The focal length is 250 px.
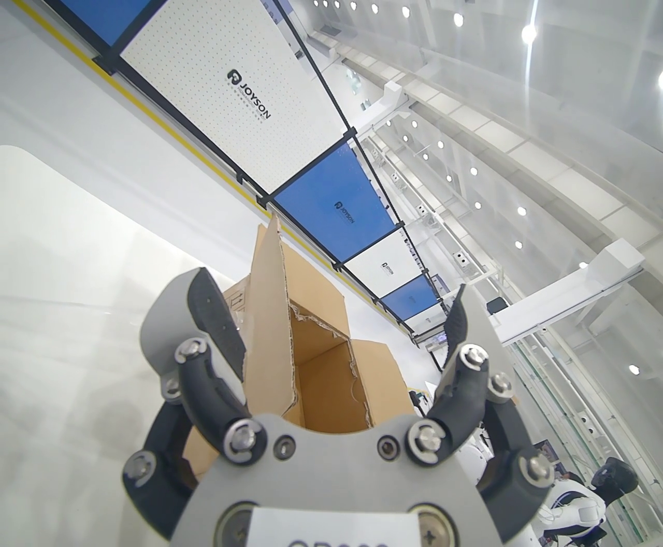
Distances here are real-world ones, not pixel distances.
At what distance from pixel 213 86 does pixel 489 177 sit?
29.563ft

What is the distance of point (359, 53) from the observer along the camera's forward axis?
9453 mm

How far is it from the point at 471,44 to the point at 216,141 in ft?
30.530

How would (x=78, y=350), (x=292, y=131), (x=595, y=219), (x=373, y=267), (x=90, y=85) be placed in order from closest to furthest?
(x=78, y=350)
(x=90, y=85)
(x=292, y=131)
(x=373, y=267)
(x=595, y=219)

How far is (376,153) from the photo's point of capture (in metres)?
10.178

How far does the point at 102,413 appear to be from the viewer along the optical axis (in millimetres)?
259

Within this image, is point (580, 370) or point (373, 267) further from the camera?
point (580, 370)

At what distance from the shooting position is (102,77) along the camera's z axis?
1.346 m

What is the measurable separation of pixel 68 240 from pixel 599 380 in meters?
11.339

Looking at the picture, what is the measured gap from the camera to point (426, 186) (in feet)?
32.464

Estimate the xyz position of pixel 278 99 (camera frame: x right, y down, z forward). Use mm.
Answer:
(-453, -1335, 1846)

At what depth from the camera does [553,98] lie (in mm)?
5855

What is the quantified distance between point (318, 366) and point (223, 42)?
2.084m

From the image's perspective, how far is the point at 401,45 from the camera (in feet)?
28.674

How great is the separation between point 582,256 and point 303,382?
8.786 metres

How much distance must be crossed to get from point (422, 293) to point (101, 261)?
462.2cm

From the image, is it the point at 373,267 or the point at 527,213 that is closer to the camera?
the point at 373,267

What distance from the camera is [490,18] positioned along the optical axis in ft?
19.933

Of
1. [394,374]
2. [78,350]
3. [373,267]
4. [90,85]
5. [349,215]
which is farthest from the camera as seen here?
[373,267]

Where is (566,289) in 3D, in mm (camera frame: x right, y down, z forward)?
(5423, 376, 5611)

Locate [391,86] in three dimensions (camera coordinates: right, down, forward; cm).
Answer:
(203.3, -712.2, 913.9)

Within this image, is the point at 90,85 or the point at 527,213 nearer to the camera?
the point at 90,85

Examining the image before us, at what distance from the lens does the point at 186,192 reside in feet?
5.053
